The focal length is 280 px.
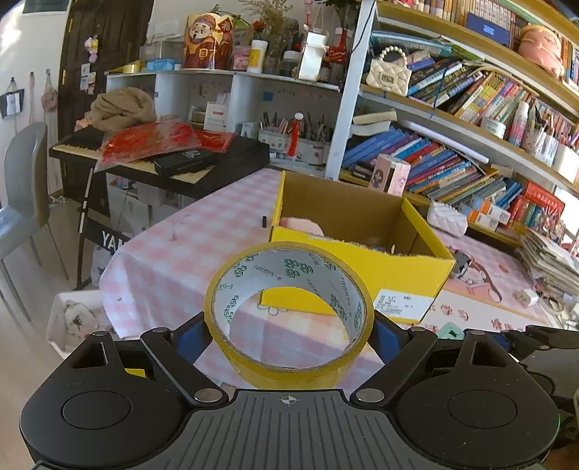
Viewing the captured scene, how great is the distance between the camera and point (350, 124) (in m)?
0.775

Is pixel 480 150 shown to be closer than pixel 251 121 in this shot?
Yes

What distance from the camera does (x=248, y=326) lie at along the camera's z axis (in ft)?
1.149

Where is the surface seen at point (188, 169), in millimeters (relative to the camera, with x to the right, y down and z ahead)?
(-272, -180, 698)

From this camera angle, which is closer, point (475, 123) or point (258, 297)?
point (258, 297)

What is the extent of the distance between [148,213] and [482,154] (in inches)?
59.25

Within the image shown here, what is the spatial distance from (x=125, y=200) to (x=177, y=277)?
3.948ft

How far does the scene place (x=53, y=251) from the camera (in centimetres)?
131.0

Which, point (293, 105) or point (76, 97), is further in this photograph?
point (76, 97)

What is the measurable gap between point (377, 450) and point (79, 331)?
1351 mm

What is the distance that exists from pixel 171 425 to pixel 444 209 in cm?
84.8

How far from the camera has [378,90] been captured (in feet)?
2.306

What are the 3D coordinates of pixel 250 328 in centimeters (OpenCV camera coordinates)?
(-5.2, 12.4, 35.0)

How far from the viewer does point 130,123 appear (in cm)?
93.6

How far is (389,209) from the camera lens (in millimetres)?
513

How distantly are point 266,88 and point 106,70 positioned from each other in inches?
48.48

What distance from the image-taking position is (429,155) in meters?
0.796

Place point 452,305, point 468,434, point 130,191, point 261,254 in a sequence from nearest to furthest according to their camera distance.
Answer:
point 468,434
point 261,254
point 452,305
point 130,191

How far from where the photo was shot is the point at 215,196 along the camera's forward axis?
632 millimetres

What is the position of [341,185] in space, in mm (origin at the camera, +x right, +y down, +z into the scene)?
(96, -91, 500)

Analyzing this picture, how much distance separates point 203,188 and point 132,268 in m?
0.312

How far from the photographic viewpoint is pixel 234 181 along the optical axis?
2.502ft

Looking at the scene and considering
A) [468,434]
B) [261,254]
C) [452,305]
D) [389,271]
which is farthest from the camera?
[452,305]
